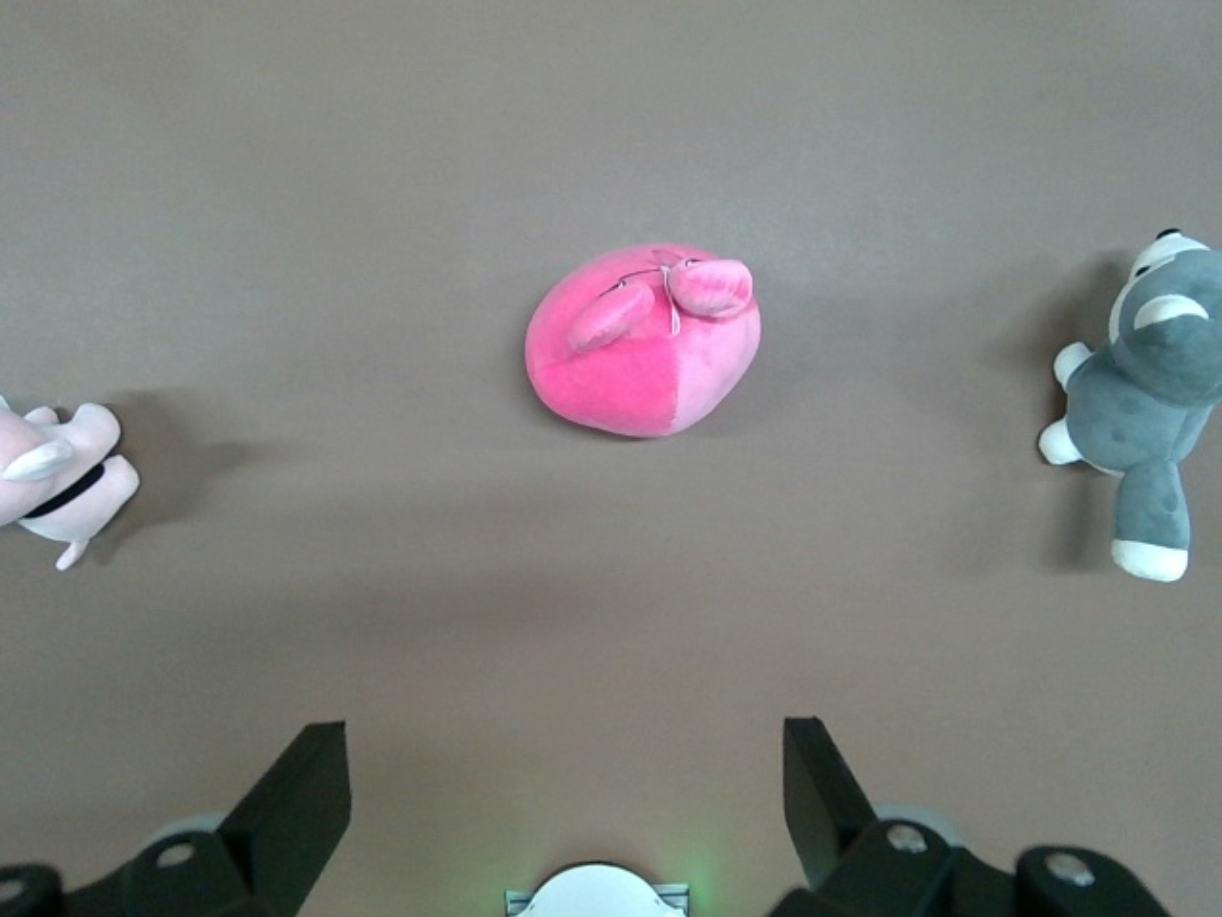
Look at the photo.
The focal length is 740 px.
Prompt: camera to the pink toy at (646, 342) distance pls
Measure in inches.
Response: Its depth is about 21.7 in.

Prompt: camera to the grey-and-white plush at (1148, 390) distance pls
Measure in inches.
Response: Its depth is about 22.8 in.

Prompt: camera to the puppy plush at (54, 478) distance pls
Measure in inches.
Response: Its depth is about 22.8 in.

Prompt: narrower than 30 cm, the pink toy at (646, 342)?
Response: Yes.

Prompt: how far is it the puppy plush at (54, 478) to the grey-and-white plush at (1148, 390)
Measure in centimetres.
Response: They're about 86.8 cm apart.

